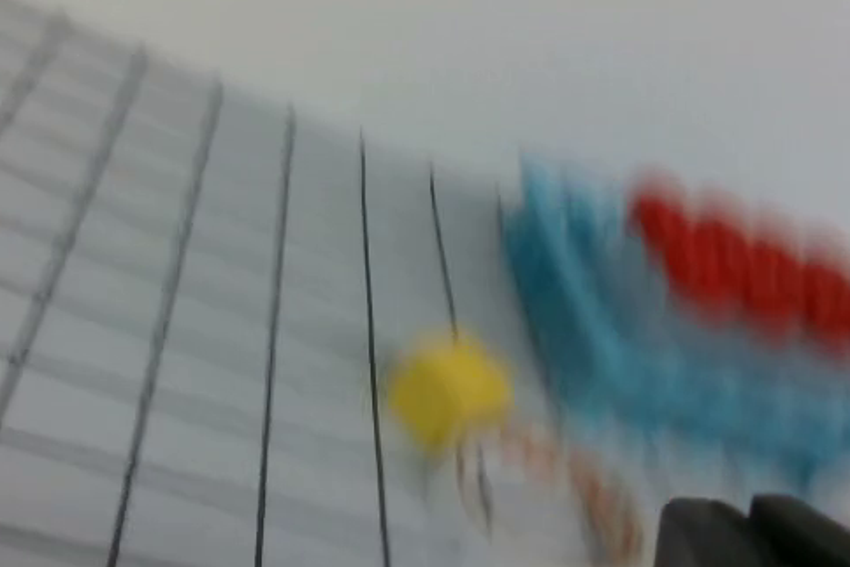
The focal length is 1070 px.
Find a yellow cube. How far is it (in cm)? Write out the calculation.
Position in the image: (450, 388)
Opposite edges: (396, 415), (499, 362)
Size in pixels = sqrt((499 - 396)^2 + (415 - 362)^2) = 116 px
Actual size ≈ 5.0 cm
Depth = focal length * actual size / size in pixels = 1070 * 5.0 / 116 = 46.1 cm
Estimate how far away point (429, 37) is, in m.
0.603
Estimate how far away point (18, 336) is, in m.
0.384
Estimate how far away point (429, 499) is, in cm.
40.7
